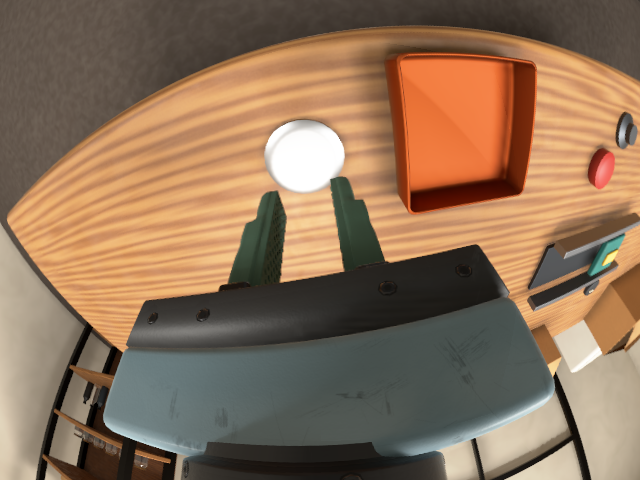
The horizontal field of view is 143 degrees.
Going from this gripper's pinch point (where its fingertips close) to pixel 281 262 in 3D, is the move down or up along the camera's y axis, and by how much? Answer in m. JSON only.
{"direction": "down", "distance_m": 0.036}

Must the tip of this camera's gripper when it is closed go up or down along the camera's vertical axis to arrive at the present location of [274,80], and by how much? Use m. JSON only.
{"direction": "up", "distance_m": 0.096}

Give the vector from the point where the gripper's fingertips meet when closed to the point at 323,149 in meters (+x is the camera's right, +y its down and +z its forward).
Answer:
(0.010, -0.048, 0.046)

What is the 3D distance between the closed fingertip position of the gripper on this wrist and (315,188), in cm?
7.1

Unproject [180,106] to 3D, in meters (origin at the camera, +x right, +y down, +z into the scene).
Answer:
(-0.115, -0.110, 0.169)

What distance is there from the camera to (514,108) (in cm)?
16.7

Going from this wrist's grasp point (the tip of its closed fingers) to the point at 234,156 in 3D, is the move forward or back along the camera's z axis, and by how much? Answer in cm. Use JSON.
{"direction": "forward", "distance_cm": 5.1}

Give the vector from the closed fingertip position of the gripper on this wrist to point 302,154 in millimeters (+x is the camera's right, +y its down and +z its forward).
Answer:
(-7, -44, 48)

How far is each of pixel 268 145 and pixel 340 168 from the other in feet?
0.205

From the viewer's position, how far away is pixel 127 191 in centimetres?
21.1

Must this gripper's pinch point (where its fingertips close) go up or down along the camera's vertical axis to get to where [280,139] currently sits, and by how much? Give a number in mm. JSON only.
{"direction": "up", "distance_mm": 54}

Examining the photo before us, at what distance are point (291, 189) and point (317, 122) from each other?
0.206ft

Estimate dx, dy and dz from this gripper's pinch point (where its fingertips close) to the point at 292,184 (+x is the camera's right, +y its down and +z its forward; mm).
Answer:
(-16, -23, 64)

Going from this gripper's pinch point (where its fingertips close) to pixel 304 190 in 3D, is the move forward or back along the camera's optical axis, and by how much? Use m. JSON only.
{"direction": "forward", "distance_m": 0.069}

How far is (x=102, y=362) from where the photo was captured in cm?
191.9

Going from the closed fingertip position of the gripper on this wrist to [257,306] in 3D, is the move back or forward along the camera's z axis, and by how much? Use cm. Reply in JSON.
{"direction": "back", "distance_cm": 8.7}

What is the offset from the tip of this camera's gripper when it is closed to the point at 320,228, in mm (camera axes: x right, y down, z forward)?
(8, 13, 103)

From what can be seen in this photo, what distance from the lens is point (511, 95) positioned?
0.162 m

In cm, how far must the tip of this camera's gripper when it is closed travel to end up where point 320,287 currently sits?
9.4

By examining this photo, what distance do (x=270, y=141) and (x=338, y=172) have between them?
6.2 cm
